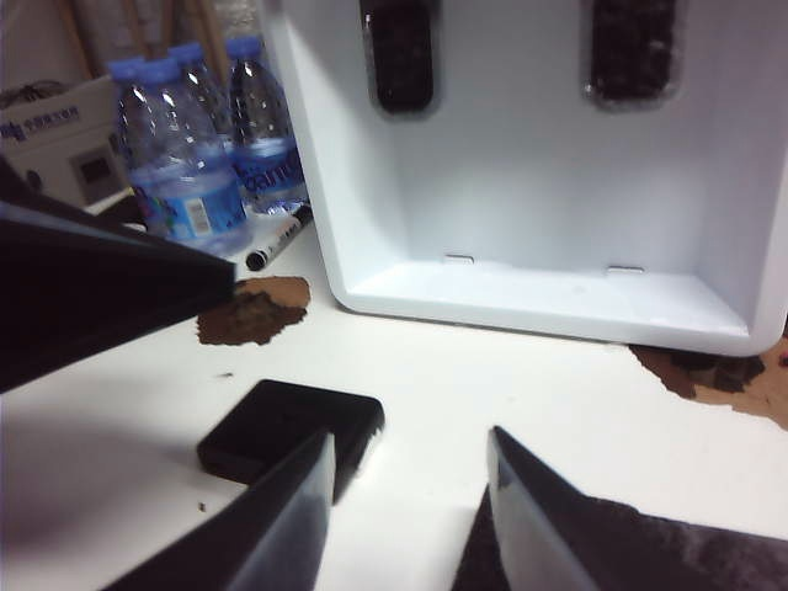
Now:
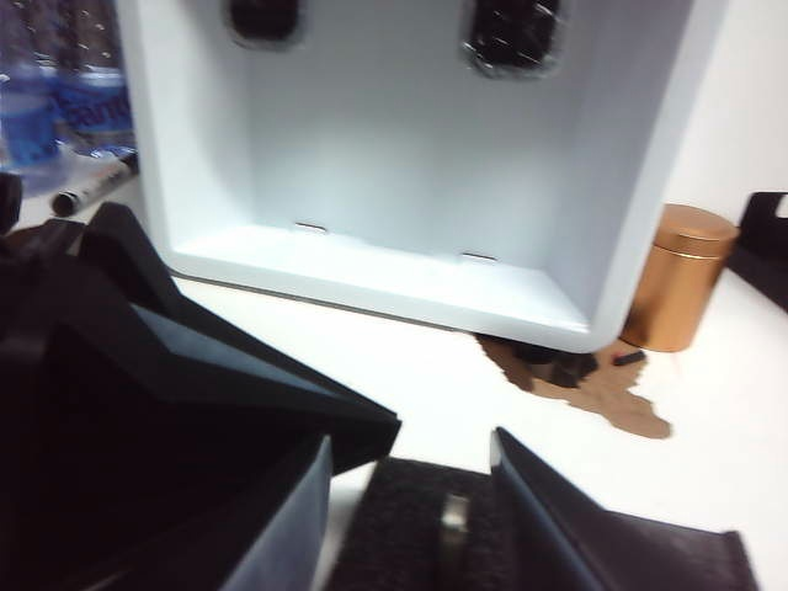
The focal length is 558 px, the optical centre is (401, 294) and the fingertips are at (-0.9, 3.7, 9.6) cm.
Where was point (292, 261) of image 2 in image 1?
[447, 291]
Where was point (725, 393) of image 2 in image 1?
out of view
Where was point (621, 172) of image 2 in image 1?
[762, 177]
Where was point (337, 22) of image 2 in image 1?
[467, 83]
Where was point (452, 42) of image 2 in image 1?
[573, 87]
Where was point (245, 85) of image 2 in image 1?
[394, 150]
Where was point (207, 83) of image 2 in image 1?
[364, 154]
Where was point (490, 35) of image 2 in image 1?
[609, 76]
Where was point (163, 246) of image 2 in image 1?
[338, 289]
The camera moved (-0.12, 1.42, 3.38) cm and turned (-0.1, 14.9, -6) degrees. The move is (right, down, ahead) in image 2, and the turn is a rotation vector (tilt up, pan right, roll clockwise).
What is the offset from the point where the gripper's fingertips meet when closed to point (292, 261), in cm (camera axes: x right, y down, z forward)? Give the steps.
In image 1: (447, 291)
Lens distortion: small
Without the rotation = (447, 291) rotated by (0.1, -14.9, 6) degrees = (301, 287)
Disparity in y = 287 - 261 = 26 px
Pixels from centre = 287 - 294 = -7 px
Depth = (focal length * move down - pixels from centre * move ahead) / disparity = (558 * 1.42 - (-7) * 3.38) / 26 = (792.36 - (-23.66)) / 26 = 816.02 / 26 = 31.4 cm
Right of the camera = (x - centre x) * depth / focal length = (292 - 401) * 31.4 / 558 = -6.1 cm
Down from the camera = (y - centre y) * depth / focal length = (261 - 294) * 31.4 / 558 = -1.9 cm
Offset = (right, down, depth) - fingertips = (-6.1, -1.9, 31.4) - (-0.9, 3.7, 9.6) = (-5.2, -5.6, 21.8) cm
Would the fingertips close on that exact spot? no
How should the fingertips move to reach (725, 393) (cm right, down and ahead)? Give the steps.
In image 1: out of view, so can't triangulate
Depth ≈ 26.7 cm
Right of the camera = (x - centre x) * depth / focal length = (725 - 401) * 26.7 / 558 = 15.5 cm
Down from the camera = (y - centre y) * depth / focal length = (393 - 294) * 26.7 / 558 = 4.7 cm
Offset = (right, down, depth) - fingertips = (15.5, 4.7, 26.7) - (-0.9, 3.7, 9.6) = (16.4, 1.0, 17.1) cm
Would the fingertips close on that exact spot? no
